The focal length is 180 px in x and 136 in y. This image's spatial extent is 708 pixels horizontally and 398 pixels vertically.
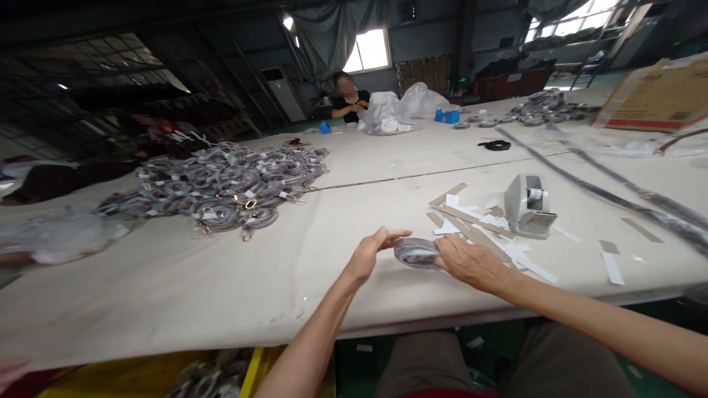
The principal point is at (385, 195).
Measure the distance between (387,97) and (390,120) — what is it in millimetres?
194

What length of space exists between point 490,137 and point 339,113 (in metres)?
1.39

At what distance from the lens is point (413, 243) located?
294 mm

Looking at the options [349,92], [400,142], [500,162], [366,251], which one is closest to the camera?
[366,251]

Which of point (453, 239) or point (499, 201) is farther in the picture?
point (499, 201)

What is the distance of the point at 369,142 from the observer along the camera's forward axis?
1.16 meters

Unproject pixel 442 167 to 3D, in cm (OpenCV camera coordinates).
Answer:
(24.3, -15.9, 75.8)

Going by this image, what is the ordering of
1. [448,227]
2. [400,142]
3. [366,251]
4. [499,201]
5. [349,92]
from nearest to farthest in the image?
[366,251]
[448,227]
[499,201]
[400,142]
[349,92]

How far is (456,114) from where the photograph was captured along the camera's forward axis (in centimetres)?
123.2

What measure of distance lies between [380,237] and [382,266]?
0.17 metres

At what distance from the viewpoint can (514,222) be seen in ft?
1.44

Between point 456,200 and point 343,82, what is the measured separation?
1723mm

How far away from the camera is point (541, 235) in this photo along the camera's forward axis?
0.41 meters

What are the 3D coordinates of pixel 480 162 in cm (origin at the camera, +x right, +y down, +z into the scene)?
(40.1, -18.5, 74.5)

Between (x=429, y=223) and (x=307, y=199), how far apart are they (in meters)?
0.47

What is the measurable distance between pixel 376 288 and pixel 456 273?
18.9 centimetres

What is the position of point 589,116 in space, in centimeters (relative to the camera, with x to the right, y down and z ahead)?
(106.5, -55.3, 92.5)

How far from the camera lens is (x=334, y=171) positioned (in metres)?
0.86

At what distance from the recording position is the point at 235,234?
56.6cm

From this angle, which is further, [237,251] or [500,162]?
[500,162]

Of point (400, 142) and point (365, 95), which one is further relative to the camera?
point (365, 95)

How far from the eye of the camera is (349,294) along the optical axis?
0.26m

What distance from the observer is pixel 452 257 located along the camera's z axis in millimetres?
271
